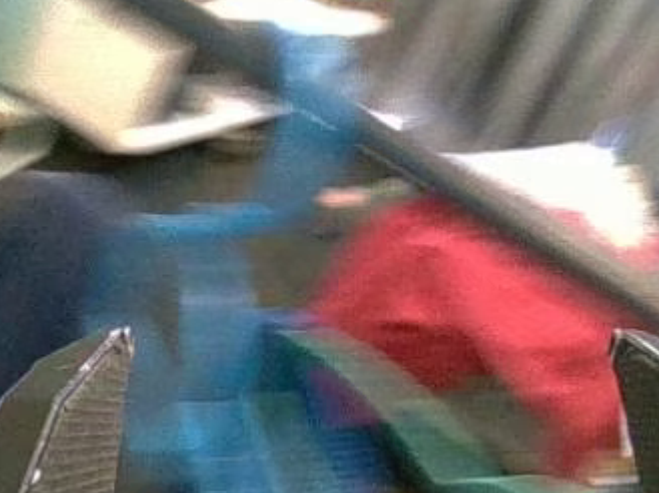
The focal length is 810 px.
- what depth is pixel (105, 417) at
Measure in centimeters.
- 10.3 centimeters
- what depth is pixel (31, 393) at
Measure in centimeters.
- 9.0 centimeters
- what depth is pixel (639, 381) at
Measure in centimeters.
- 10.6 centimeters
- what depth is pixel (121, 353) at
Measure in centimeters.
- 11.1 centimeters
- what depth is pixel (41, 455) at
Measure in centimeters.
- 8.1 centimeters
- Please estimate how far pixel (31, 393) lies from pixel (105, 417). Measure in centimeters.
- 1.4 centimeters
